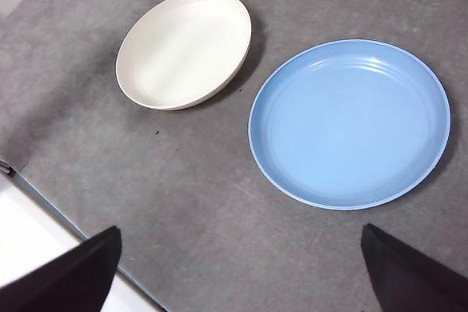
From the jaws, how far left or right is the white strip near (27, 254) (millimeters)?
265 left

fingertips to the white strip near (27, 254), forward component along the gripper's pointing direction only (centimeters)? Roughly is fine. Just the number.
27

